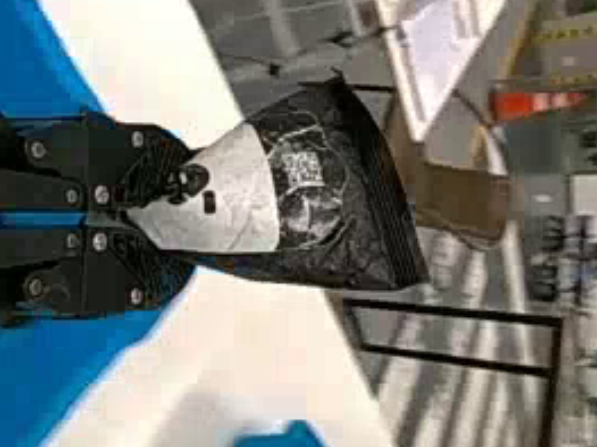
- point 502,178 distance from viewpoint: 73 in
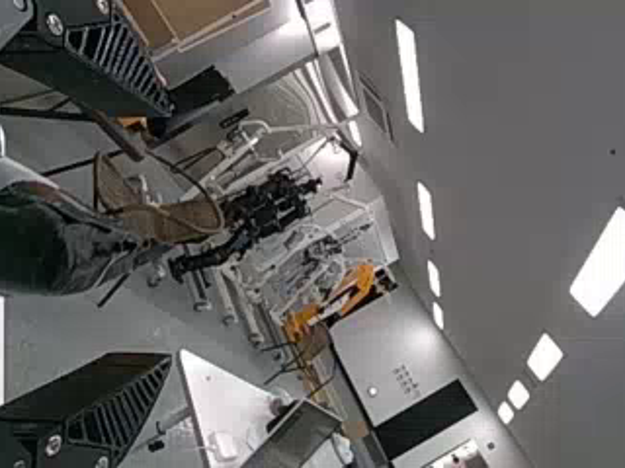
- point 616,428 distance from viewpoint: 154 in
